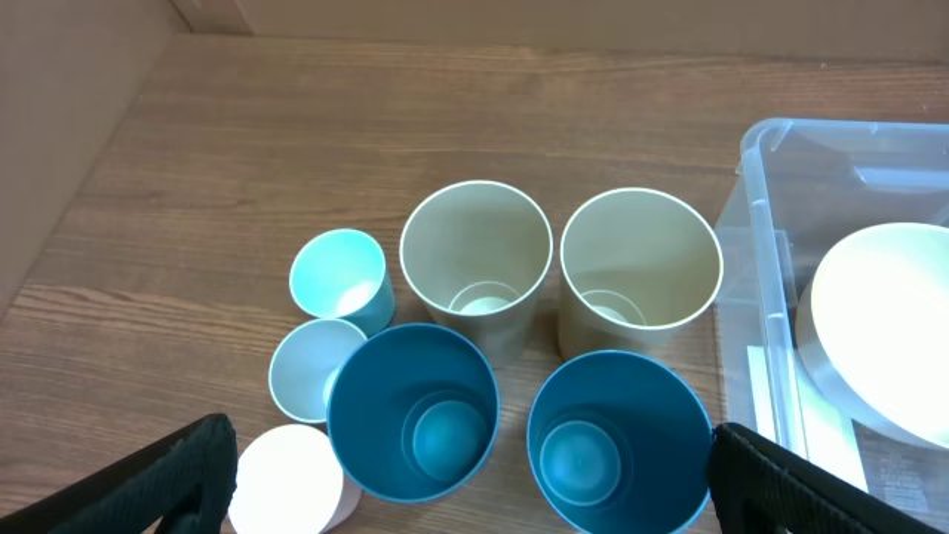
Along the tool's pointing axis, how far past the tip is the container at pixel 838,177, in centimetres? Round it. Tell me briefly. The container at pixel 838,177: 30 cm.
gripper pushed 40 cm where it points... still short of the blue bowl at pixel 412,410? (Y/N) N
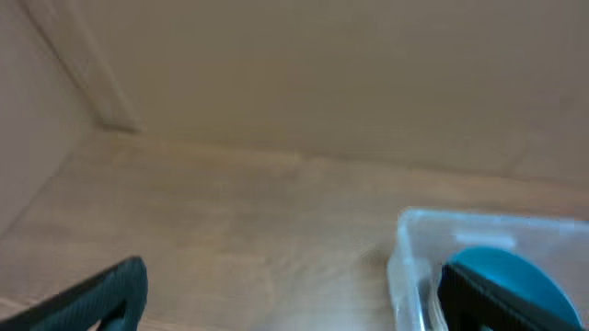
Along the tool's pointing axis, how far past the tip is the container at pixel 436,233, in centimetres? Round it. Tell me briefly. The container at pixel 436,233: 27 cm.
